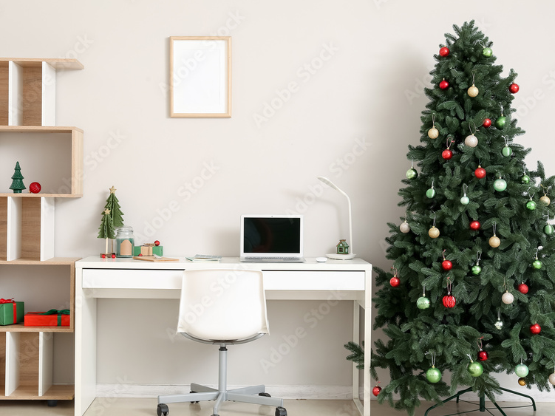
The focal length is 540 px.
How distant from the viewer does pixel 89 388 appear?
2.95 m

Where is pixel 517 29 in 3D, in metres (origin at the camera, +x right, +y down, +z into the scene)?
(1.37, -1.02, 3.18)

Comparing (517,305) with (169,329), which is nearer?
(517,305)

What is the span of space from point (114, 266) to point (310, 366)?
1.28 meters

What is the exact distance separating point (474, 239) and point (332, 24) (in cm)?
144

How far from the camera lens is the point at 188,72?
311cm

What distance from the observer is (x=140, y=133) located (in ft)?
10.2

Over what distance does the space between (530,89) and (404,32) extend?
0.79m

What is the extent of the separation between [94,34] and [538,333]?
9.24ft

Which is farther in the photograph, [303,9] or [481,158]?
[303,9]

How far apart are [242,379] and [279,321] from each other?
0.40m

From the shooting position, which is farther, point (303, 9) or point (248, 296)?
point (303, 9)

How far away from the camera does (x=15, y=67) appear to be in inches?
114

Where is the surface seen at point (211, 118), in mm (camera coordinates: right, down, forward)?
(-384, -521, 3129)

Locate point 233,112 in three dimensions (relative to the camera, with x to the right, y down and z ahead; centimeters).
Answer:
(-26, -56, 314)

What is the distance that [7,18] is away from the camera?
305 cm

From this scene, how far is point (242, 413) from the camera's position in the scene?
9.36 ft

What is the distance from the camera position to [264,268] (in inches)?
108

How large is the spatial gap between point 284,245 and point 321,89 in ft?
3.11

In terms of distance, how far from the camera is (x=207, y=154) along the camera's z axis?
10.3ft

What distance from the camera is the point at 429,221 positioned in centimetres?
271
